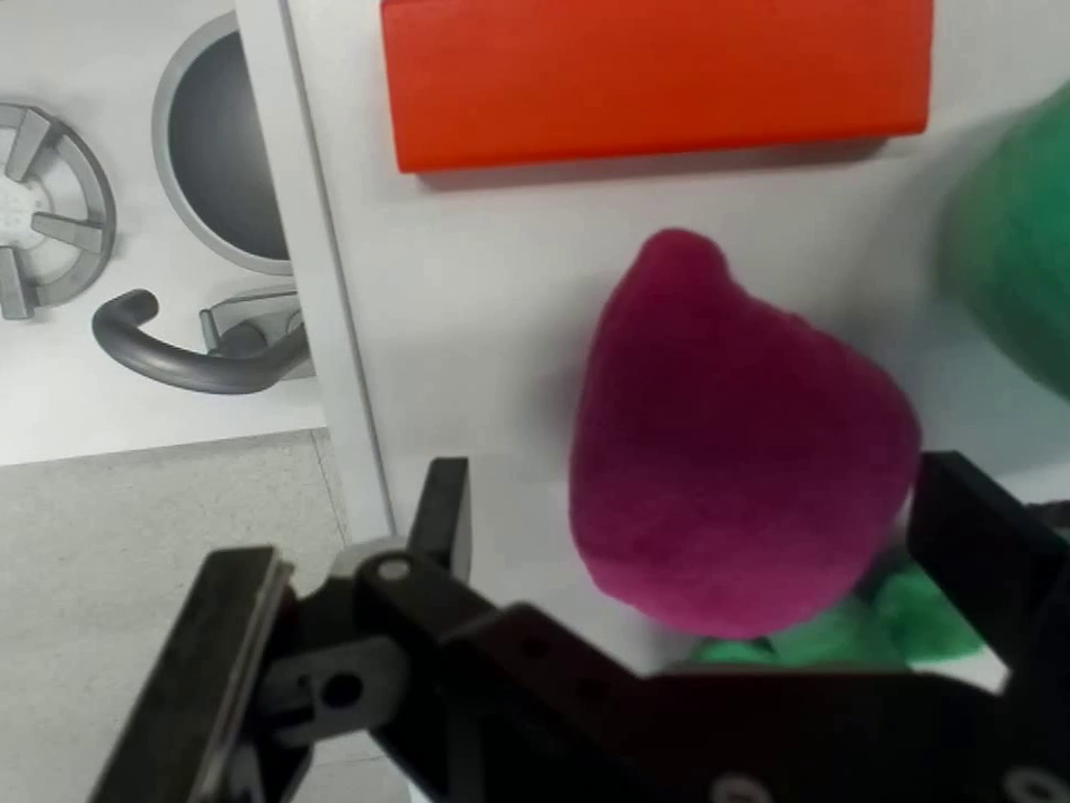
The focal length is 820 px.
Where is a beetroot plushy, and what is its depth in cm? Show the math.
Position in the image: (727, 468)
Edges: (586, 363), (862, 568)
Size in the image = sqrt((862 - 586)^2 + (568 - 363)^2) = 344 px
Physical size ≈ 5.8 cm
Distance = focal length * physical size / size in the image = 820 * 5.8 / 344 = 13.8 cm
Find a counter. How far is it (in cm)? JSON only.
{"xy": [469, 347], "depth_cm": 16.6}
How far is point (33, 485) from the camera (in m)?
1.098
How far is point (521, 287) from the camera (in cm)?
16.4
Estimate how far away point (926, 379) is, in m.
0.166
